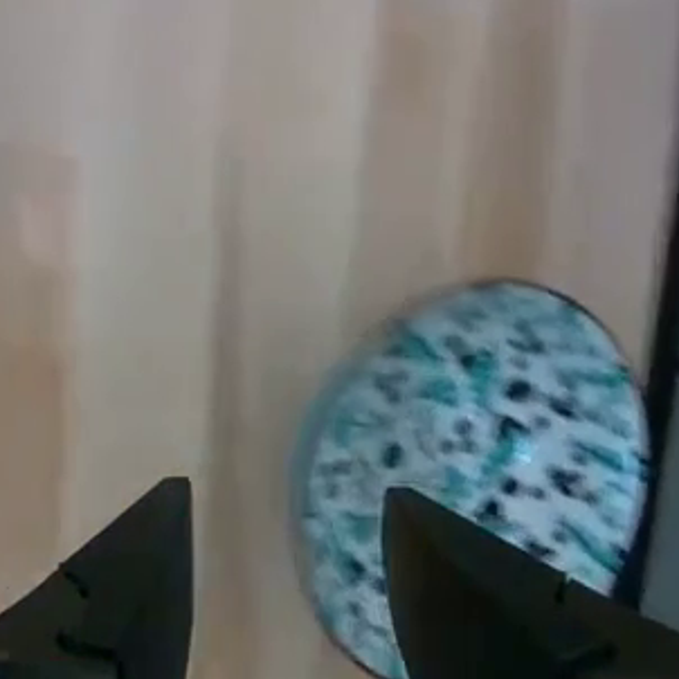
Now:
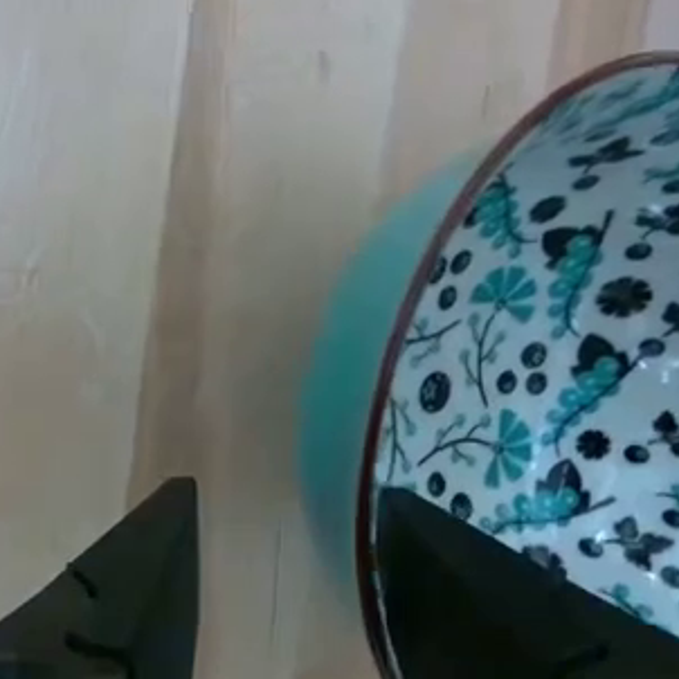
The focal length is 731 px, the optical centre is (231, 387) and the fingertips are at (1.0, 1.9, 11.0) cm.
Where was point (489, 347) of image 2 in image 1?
[429, 426]
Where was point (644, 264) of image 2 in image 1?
[526, 371]
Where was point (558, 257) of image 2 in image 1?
[469, 366]
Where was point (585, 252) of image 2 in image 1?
[487, 363]
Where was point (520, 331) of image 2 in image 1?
[451, 413]
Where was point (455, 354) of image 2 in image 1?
[404, 431]
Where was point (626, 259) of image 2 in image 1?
[513, 368]
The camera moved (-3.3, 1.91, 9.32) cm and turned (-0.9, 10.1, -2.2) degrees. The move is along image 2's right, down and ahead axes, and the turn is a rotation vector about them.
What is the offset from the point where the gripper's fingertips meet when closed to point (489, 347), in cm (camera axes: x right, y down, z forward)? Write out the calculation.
Match in image 1: (429, 426)
Lens distortion: small
Without the rotation = (429, 426) rotated by (0.9, -10.1, 2.2) degrees = (294, 418)
Parallax in x = 294 - 489 = -195 px
Pixels from centre = 294 - 231 = 63 px
Depth = (focal length * move right - pixels from centre * move ahead) / parallax = (731 * (-3.3) - 63 * 9.32) / (-195) = (-2412.3 - 587.16) / (-195) = -2999.46 / (-195) = 15.4 cm
Right of the camera = (x - centre x) * depth / focal length = (489 - 231) * 15.4 / 731 = 5.4 cm
Down from the camera = (y - centre y) * depth / focal length = (347 - 387) * 15.4 / 731 = -0.8 cm
From the fingertips = (right, down, depth) - fingertips = (5.4, -0.8, 15.4) - (1.0, 1.9, 11.0) = (4.4, -2.7, 4.4) cm
Between the fingers? no
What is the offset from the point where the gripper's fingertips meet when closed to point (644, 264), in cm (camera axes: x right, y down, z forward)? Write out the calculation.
Match in image 1: (526, 371)
Lens distortion: small
Without the rotation = (526, 371) rotated by (0.9, -10.1, 2.2) degrees = (385, 369)
Parallax in x = 385 - 644 = -259 px
Pixels from centre = 385 - 231 = 154 px
Depth = (focal length * move right - pixels from centre * move ahead) / parallax = (731 * (-3.3) - 154 * 9.32) / (-259) = (-2412.3 - 1435.28) / (-259) = -3847.58 / (-259) = 14.9 cm
Right of the camera = (x - centre x) * depth / focal length = (644 - 231) * 14.9 / 731 = 8.4 cm
Down from the camera = (y - centre y) * depth / focal length = (264 - 387) * 14.9 / 731 = -2.5 cm
From the fingertips = (right, down, depth) - fingertips = (8.4, -2.5, 14.9) - (1.0, 1.9, 11.0) = (7.4, -4.4, 3.9) cm
Between the fingers? no
